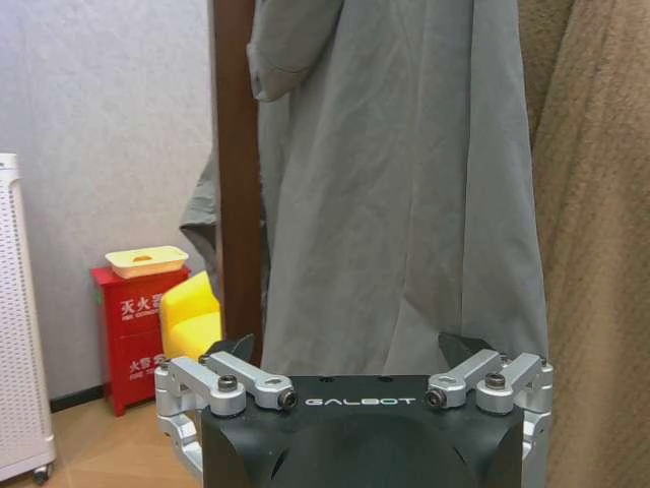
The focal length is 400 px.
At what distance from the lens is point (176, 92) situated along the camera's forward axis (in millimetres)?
1822

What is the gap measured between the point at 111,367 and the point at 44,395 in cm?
29.3

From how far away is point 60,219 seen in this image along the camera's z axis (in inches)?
63.16

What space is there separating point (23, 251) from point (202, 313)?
0.631 m

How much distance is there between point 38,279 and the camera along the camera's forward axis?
1558 millimetres

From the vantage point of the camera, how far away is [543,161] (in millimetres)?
193

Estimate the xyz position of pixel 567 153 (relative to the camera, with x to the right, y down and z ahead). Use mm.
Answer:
(114, -46, 188)

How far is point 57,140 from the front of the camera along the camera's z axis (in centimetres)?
155.6

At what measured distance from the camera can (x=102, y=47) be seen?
5.247 feet

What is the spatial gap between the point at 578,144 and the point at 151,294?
5.201 ft

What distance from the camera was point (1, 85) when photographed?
1421mm

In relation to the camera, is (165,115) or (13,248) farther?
(165,115)

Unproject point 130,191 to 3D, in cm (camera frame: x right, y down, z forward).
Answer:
(-87.1, -25.7, 176.1)

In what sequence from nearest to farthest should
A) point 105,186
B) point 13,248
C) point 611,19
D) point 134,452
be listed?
1. point 611,19
2. point 13,248
3. point 134,452
4. point 105,186

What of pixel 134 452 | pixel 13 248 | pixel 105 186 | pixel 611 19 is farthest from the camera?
pixel 105 186

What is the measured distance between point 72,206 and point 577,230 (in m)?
1.859

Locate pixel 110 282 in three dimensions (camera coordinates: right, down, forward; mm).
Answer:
(-798, 119, 1461)

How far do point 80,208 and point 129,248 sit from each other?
25.2 cm

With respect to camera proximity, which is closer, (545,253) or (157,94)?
(545,253)

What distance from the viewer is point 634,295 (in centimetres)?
18.2

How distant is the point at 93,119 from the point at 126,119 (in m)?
0.126

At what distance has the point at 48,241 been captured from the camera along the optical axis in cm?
158.5

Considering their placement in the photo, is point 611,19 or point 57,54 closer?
point 611,19
